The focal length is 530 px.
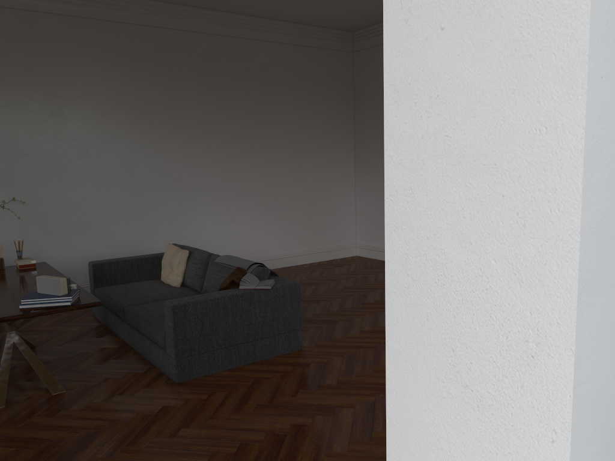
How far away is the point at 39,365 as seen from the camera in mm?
4324

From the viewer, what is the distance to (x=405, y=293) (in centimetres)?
79

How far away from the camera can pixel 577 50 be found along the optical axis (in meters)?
0.55

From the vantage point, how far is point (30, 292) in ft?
14.1

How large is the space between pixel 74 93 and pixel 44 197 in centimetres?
139

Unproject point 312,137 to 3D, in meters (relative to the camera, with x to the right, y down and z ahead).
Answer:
(0.08, -1.78, 9.10)

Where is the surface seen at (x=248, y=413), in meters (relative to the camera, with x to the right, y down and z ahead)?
(-0.41, 1.19, 3.70)

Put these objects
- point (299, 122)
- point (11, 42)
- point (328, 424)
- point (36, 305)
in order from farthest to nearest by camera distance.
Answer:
point (299, 122) > point (11, 42) > point (36, 305) > point (328, 424)

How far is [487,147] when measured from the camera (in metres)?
0.65

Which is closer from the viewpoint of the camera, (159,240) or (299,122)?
(159,240)

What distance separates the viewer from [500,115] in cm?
63

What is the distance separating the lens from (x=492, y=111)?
2.10 ft

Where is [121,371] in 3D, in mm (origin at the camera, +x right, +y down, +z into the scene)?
(-1585, 1107, 4540)

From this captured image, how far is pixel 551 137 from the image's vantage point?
1.91 ft

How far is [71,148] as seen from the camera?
6899 mm

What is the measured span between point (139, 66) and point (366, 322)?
184 inches

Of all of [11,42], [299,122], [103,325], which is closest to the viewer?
[103,325]

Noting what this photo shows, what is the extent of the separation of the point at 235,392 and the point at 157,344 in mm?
971

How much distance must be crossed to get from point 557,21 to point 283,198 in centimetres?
836

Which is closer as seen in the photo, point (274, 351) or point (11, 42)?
point (274, 351)

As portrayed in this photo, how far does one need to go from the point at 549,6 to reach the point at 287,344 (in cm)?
448

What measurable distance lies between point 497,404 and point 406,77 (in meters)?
0.45

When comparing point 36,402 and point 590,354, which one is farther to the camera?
point 36,402
